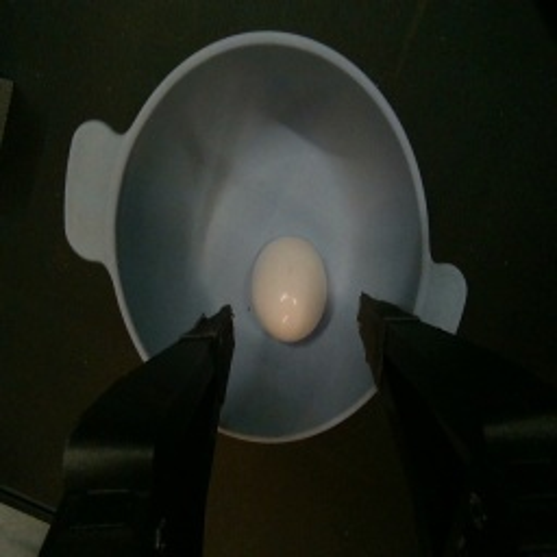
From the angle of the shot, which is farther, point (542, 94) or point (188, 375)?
point (542, 94)

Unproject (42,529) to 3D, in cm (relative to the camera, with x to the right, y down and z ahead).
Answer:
(-15.7, 12.5, 22.3)

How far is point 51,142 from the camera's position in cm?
17.3

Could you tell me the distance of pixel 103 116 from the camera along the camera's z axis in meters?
0.17

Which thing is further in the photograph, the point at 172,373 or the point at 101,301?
the point at 101,301

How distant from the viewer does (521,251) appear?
0.17 metres

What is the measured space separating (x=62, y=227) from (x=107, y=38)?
0.08 m

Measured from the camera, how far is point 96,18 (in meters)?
0.16

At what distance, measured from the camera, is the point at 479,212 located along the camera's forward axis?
0.17m

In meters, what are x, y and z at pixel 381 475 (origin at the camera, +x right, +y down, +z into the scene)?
(0.060, 0.088, 0.200)

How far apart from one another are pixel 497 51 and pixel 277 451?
7.47 inches

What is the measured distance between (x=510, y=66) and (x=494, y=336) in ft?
0.33

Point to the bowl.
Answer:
(155,164)

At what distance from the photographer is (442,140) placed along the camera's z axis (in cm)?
16.2

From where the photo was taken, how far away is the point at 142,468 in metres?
0.07

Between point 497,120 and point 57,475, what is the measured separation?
11.45 inches

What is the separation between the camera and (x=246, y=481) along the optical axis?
0.21 meters

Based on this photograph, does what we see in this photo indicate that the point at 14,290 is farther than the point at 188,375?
Yes
